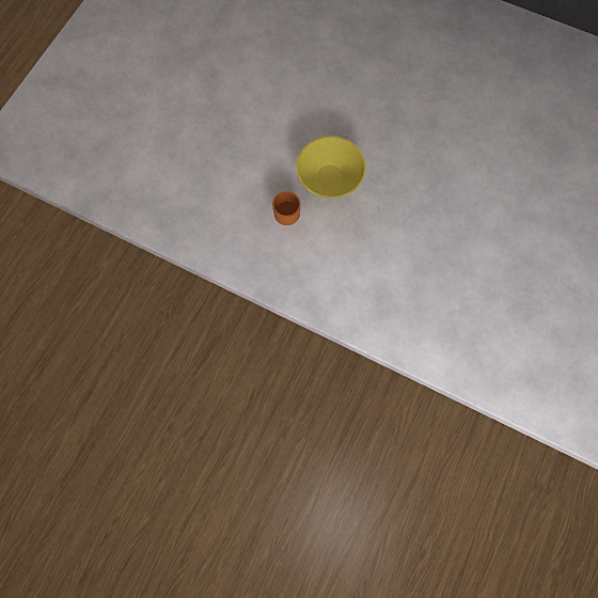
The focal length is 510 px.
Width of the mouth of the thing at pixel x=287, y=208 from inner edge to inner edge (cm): 4
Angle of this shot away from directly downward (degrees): 16
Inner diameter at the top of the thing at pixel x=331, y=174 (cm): 11
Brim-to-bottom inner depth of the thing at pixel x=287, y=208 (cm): 3
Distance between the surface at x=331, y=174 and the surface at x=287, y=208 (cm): 9
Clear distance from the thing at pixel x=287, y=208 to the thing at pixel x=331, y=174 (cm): 2
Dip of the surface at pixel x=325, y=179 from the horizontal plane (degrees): 1
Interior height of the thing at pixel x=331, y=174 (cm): 3
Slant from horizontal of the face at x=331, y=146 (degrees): 49
